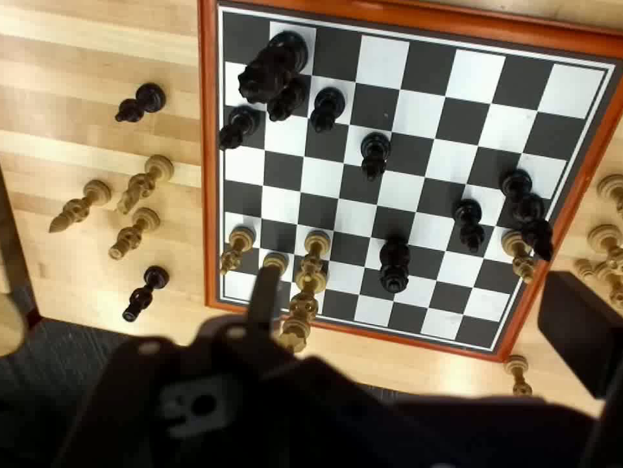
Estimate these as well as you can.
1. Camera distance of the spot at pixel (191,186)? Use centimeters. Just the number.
53.0
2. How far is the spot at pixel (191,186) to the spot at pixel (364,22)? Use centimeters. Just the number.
25.4
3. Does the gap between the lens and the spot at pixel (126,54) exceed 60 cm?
No.
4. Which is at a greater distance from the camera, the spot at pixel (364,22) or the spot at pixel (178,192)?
spot at pixel (178,192)
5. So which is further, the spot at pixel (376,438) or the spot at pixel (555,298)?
spot at pixel (555,298)
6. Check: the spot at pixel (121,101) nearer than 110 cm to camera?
Yes.
